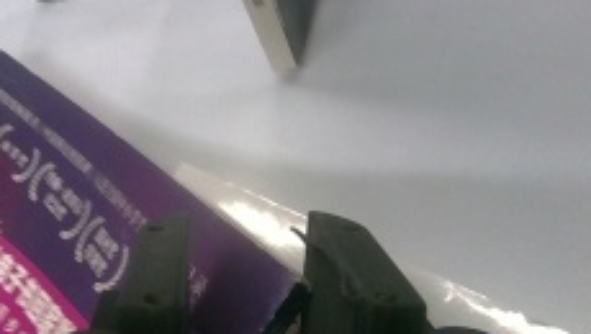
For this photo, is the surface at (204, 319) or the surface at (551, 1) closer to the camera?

the surface at (204, 319)

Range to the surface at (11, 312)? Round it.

6 inches

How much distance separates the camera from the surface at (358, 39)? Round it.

6 inches

